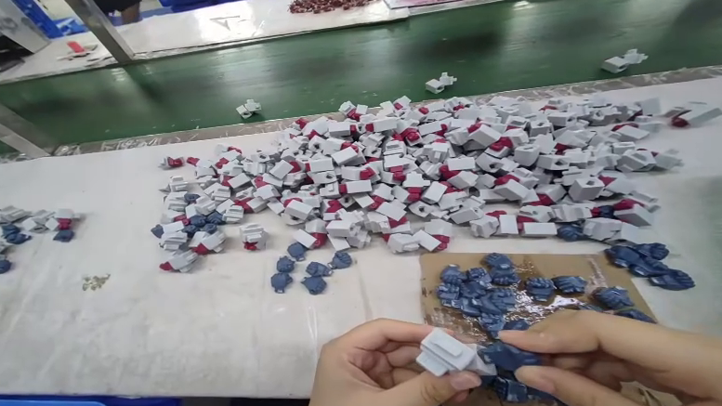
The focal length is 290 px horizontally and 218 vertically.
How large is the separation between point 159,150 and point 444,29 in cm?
72.3

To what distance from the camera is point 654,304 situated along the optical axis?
27.7cm

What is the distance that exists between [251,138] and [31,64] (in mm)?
962

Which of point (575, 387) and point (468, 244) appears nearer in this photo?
point (575, 387)

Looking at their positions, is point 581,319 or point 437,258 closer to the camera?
point 581,319

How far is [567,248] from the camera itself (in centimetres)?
30.7

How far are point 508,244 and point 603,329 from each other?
17.6cm

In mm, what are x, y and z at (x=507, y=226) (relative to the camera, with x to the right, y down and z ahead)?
(129, 30, 303)

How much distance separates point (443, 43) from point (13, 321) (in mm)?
1006

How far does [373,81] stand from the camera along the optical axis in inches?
29.96

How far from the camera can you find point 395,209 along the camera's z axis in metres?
0.290

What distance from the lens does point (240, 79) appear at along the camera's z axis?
0.663 metres

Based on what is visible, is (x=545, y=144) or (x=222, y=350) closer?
(x=222, y=350)

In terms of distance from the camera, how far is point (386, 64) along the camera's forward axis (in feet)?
2.433

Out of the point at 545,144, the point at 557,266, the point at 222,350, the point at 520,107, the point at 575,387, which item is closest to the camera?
the point at 575,387

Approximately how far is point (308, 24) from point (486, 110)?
55.8 cm

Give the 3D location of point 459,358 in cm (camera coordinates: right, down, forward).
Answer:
(4.5, 9.9, 15.1)

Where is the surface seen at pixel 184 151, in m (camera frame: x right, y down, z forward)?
(-0.267, -0.104, 0.402)

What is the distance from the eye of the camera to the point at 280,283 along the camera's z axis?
0.868 feet

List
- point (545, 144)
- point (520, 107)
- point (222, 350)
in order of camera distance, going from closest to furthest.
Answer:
point (222, 350)
point (545, 144)
point (520, 107)

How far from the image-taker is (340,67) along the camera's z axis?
713 millimetres

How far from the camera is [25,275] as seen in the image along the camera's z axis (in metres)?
0.271

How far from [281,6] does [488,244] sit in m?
0.967
